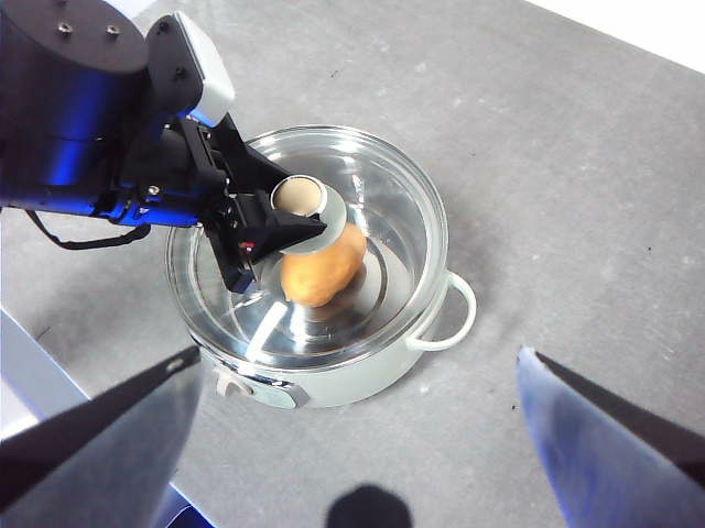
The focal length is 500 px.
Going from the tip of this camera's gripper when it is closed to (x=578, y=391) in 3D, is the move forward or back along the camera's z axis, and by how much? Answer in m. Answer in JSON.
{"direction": "back", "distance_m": 0.029}

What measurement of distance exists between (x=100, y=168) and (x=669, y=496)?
0.29m

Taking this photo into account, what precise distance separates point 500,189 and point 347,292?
0.783 feet

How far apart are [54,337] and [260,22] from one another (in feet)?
1.74

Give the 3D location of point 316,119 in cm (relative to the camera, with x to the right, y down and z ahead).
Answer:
(-6.0, -19.2, 66.4)

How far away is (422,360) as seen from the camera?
509 millimetres

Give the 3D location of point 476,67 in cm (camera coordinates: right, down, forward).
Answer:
(15.8, -26.8, 68.5)

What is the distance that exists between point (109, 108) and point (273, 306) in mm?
276

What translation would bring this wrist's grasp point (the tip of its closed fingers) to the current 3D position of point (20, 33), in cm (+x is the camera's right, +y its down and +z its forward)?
(-14.1, -12.1, 7.1)

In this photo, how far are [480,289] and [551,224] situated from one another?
0.383ft

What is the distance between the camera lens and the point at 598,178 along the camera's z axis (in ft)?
1.93

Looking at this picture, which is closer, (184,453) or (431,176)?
(184,453)

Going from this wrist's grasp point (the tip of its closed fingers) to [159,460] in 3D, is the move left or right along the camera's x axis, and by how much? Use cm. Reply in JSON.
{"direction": "left", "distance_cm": 4.3}

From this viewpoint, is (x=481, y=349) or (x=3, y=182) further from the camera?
(x=481, y=349)

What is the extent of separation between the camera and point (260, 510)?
1.494ft

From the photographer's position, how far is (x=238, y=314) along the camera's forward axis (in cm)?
47.7

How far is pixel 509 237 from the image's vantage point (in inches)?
22.18

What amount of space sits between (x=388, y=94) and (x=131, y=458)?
644 millimetres

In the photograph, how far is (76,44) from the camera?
22.1 cm

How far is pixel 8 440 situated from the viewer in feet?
0.26

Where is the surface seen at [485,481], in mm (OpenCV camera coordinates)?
(113, 200, 455)

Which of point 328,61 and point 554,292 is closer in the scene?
point 554,292

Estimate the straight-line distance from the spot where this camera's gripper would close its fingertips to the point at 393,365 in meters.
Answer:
0.30

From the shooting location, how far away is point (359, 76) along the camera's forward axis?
0.69 metres

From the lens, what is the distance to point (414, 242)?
0.47m

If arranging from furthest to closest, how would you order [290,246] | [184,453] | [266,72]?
[266,72] → [184,453] → [290,246]

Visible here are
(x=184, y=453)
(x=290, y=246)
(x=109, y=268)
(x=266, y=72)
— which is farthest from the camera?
(x=266, y=72)
